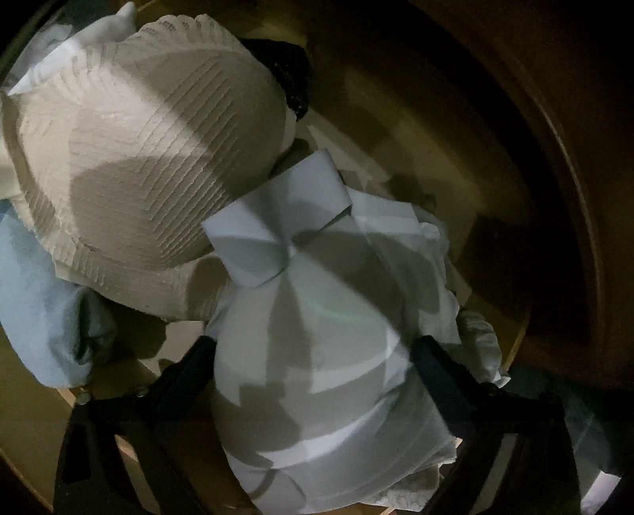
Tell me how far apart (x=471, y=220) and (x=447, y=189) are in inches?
1.59

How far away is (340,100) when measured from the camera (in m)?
0.159

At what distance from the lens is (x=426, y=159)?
0.179 meters

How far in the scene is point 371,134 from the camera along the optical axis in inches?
6.54

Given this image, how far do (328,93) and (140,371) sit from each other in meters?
0.252

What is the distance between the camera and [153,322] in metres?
0.134

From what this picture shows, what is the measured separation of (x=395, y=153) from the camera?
172mm

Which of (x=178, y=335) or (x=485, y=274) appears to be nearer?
(x=178, y=335)

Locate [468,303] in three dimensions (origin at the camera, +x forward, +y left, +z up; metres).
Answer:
(0.190, -0.140, -0.030)

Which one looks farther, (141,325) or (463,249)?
(463,249)

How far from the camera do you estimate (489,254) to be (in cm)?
19.3

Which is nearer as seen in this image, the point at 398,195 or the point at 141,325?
the point at 141,325

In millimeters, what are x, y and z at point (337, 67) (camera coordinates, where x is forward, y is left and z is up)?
(150, -18, 168)

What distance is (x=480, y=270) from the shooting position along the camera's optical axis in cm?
19.5

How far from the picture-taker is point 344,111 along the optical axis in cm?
16.0

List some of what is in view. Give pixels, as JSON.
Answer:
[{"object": "cream ribbed bra", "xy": [139, 166]}]

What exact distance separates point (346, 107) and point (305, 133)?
44mm

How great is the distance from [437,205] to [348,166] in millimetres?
84
